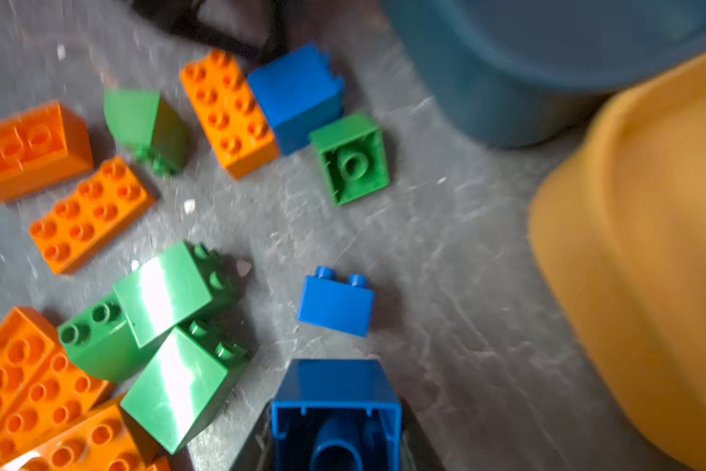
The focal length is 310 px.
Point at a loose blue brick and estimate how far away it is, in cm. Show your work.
Pixel: (335, 303)
Endpoints: (302, 292), (372, 308)
Apparent size = sqrt((372 - 302)^2 + (308 - 292)^2) = 72 px
Actual size: about 3.1 cm
Distance = focal length * actual size / apparent size = 310 * 3.1 / 72 = 13.3 cm
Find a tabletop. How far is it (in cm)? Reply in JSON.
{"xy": [443, 260], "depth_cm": 17.1}
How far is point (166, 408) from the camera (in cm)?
13.4
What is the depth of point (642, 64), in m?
0.110
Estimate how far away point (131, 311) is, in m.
0.144
